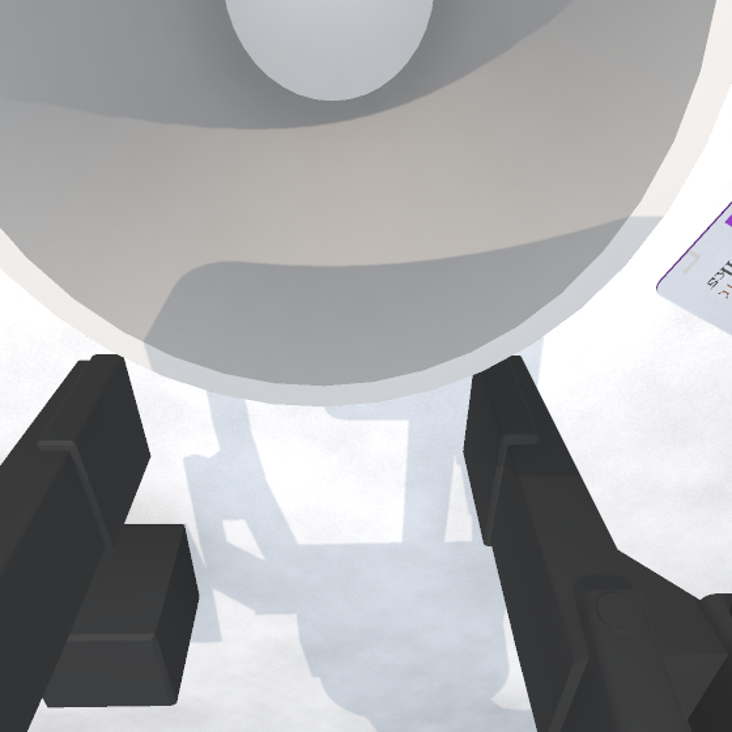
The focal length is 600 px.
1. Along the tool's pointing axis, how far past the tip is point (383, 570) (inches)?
2.3 in forward.
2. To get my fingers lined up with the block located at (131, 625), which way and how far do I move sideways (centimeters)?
Should be 6.1 cm left.
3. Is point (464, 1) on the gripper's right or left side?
It's right for point (464, 1).
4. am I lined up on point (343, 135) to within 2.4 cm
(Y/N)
N.
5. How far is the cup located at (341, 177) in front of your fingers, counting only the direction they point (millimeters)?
13 mm in the pointing direction.
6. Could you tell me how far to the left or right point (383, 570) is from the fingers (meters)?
0.020 m right, more or less.
